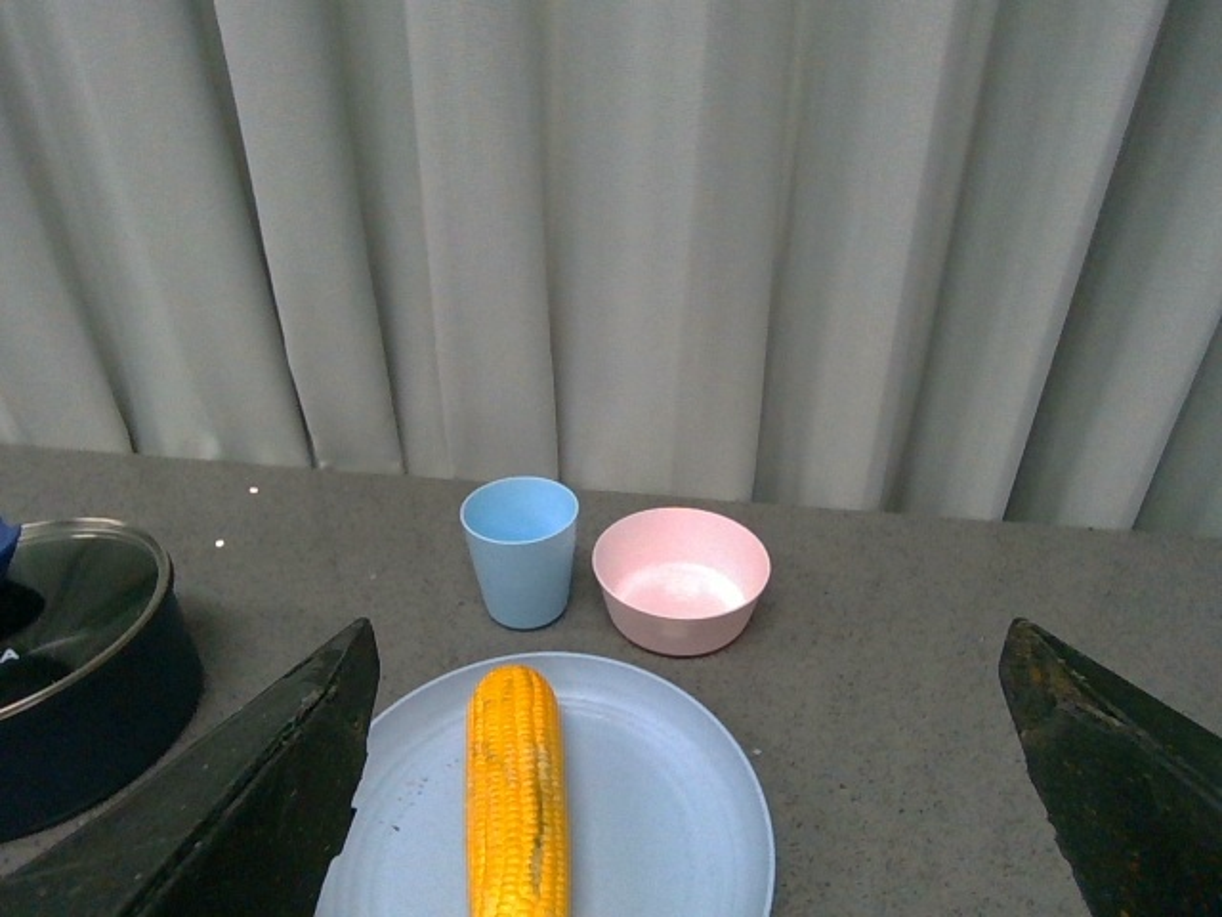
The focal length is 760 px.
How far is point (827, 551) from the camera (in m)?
0.599
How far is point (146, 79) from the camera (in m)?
0.526
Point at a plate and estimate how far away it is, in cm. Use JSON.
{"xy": [669, 807], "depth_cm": 39.4}
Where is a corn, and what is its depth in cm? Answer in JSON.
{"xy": [516, 749], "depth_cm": 36.9}
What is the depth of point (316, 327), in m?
0.611
